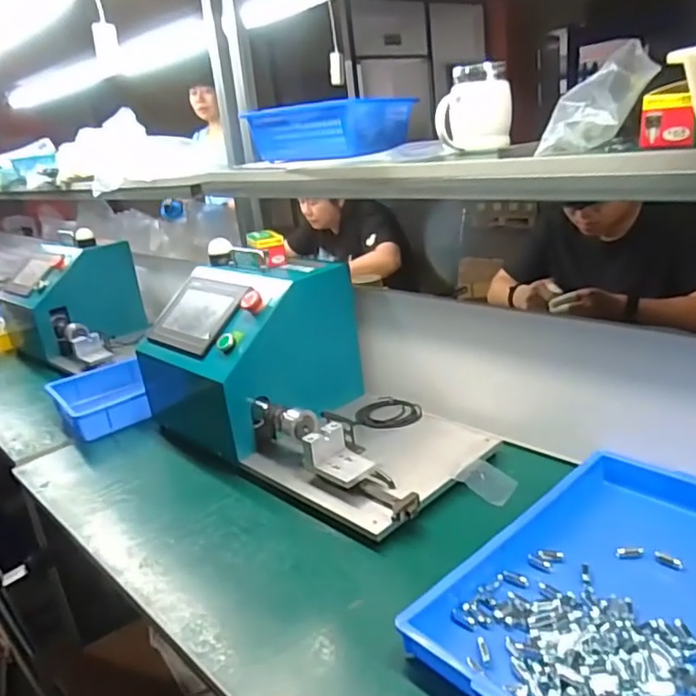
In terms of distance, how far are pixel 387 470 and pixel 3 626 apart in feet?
1.67

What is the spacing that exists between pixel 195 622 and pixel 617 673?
1.469ft

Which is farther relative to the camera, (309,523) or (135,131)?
(135,131)

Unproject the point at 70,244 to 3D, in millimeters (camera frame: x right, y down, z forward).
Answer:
(-755, -280, 1650)

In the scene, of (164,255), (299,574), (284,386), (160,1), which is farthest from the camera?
(164,255)

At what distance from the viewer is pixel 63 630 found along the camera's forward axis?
3.796ft

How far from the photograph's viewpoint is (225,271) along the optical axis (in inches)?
44.72

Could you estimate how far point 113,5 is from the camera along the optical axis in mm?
1582

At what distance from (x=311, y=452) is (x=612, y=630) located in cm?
43.1

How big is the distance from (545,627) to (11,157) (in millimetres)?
2285

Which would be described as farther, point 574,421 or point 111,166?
point 111,166

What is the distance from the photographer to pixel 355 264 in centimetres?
196.6

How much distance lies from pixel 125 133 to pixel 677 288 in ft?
4.79

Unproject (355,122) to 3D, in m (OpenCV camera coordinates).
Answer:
(0.014, -0.392, 1.055)

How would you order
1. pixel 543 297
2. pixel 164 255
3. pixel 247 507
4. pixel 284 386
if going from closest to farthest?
pixel 247 507
pixel 284 386
pixel 543 297
pixel 164 255

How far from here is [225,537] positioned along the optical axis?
0.84 m

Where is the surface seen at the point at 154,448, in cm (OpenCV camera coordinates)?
(-36.0, 18.6, 112.8)

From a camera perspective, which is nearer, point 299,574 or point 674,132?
point 674,132

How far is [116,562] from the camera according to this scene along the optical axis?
0.81 m

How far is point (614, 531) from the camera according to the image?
756mm

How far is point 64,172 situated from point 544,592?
1.71 metres

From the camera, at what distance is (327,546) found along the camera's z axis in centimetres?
79.8

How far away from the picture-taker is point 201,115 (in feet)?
8.12
